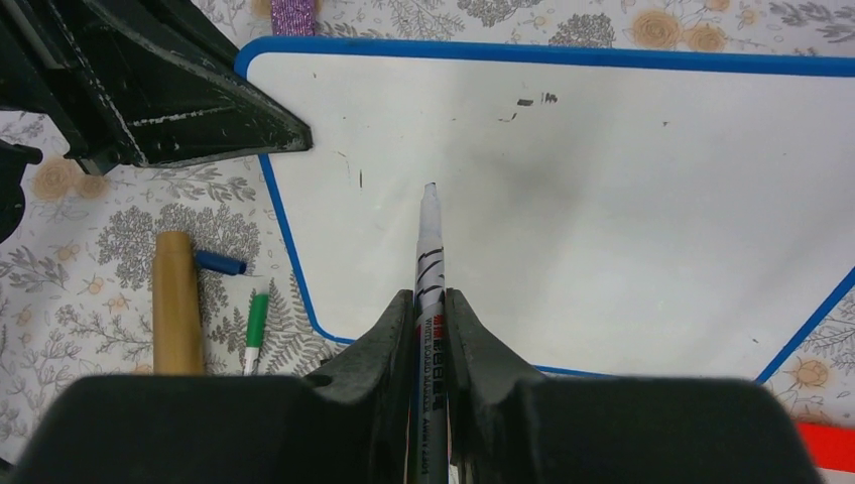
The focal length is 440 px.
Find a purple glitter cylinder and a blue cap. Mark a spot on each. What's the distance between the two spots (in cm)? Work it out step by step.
Purple glitter cylinder: at (289, 25), depth ~ 37.5 cm
Blue cap: at (212, 261), depth ~ 35.8 cm
Gap across the image ~ 21.2 cm
Depth gap = 37.5 - 35.8 = 1.7 cm
Distance = sqrt(gap across the image**2 + depth gap**2) = sqrt(21.2**2 + 1.7**2) = 21.3 cm
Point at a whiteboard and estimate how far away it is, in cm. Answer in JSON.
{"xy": [645, 186], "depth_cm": 19.6}
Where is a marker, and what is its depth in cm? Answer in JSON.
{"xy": [256, 318], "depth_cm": 34.5}
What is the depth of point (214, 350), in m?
0.351
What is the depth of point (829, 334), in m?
0.303
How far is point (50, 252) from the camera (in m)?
0.389
